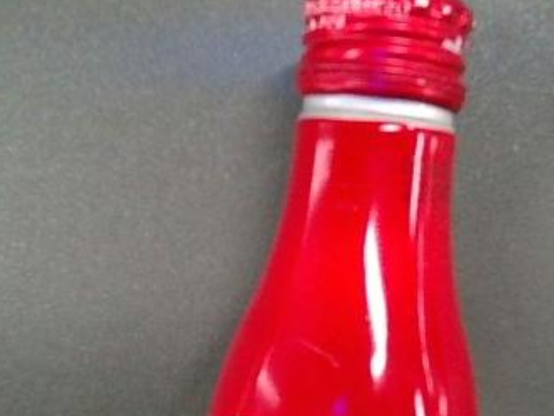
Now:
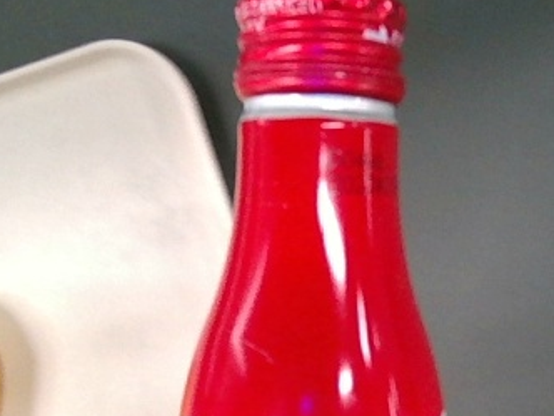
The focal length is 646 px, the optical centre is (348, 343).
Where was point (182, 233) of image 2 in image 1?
out of view
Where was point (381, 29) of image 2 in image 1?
moved
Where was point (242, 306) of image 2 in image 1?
moved
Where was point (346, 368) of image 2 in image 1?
moved
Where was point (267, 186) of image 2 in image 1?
moved
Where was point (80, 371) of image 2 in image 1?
out of view
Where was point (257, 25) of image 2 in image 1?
moved
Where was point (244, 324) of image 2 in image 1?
moved
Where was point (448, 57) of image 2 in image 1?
out of view
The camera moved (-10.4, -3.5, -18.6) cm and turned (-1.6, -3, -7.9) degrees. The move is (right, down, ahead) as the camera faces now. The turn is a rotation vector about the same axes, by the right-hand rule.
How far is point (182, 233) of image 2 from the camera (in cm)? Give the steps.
In image 1: out of view, so can't triangulate
Depth by eye ~ 31.0 cm
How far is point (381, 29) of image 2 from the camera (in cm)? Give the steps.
In image 1: it moved, so can't triangulate
Depth by eye ~ 10.2 cm
